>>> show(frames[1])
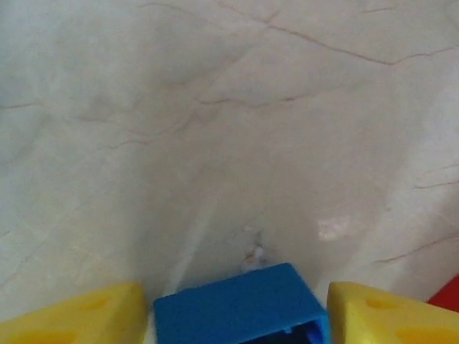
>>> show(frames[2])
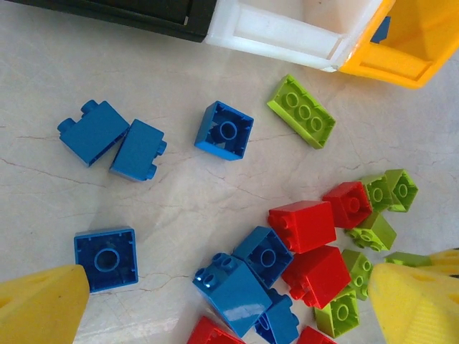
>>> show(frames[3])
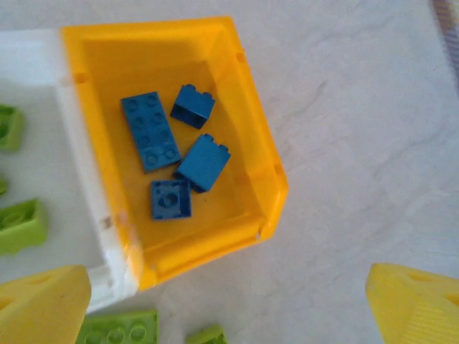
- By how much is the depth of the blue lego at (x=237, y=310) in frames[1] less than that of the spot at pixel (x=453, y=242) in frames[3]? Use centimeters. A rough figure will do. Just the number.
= 28
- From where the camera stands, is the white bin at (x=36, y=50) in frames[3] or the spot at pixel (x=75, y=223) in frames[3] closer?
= white bin at (x=36, y=50) in frames[3]
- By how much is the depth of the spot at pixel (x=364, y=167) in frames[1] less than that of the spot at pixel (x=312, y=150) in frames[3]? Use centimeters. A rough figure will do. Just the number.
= 21
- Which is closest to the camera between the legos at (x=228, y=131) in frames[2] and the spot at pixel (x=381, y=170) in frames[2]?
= legos at (x=228, y=131) in frames[2]
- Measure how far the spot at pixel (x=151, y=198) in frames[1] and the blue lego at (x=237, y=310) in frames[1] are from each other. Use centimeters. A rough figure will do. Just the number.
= 3
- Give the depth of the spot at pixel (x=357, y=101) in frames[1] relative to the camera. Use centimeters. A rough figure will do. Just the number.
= 9
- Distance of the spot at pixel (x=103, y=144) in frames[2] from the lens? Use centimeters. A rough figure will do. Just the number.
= 15
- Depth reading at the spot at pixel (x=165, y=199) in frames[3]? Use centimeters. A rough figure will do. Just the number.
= 23
